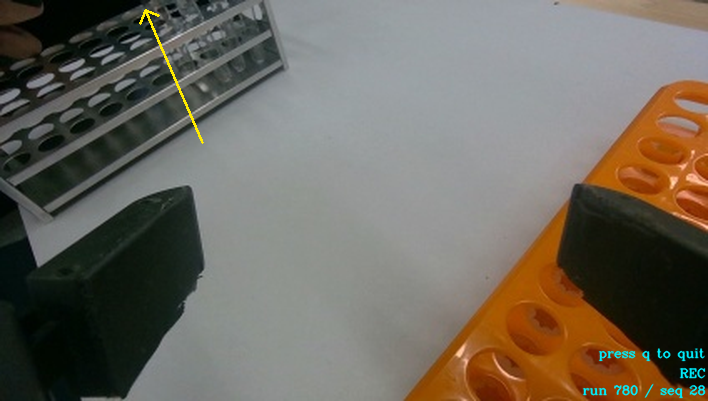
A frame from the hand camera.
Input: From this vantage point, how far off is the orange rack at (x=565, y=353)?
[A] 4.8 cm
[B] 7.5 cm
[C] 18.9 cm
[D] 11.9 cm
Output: [D] 11.9 cm
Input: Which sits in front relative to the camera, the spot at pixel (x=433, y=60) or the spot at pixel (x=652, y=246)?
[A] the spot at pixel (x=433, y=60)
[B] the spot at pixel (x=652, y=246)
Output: [B] the spot at pixel (x=652, y=246)
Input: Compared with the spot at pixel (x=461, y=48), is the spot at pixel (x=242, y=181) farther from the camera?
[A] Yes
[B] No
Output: [B] No
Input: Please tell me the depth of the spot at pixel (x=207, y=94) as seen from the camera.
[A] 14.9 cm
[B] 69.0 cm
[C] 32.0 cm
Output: [C] 32.0 cm
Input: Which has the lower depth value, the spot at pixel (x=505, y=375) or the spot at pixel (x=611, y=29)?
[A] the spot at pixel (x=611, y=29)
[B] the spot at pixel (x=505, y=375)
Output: [B] the spot at pixel (x=505, y=375)
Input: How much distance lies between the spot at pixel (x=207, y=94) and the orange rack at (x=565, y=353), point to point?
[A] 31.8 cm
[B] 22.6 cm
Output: [A] 31.8 cm
